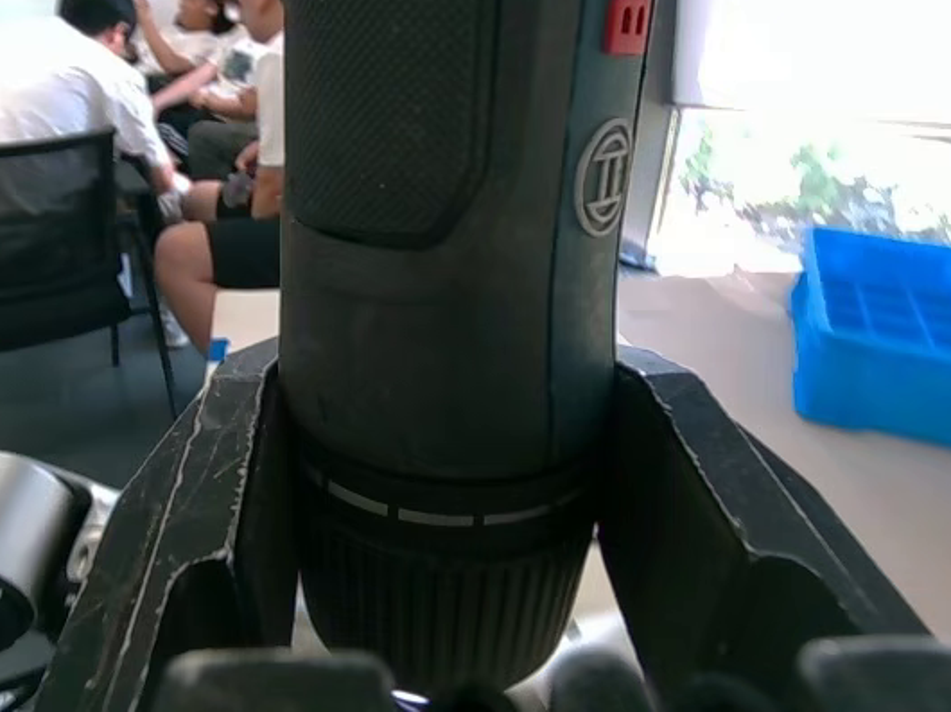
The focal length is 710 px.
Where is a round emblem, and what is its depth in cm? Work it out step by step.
Location: (602, 173)
Endpoints: (595, 237), (608, 121)
Span in pixels = √((608 − 595)² + (237 − 121)²) = 117 px
Real span ≈ 1.1 cm
Distance from the camera = focal length × real span / span in pixels = 710 × 1.1 / 117 = 6.7 cm
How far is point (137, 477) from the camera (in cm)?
6.6
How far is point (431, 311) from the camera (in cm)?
6.6
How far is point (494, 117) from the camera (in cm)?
6.1
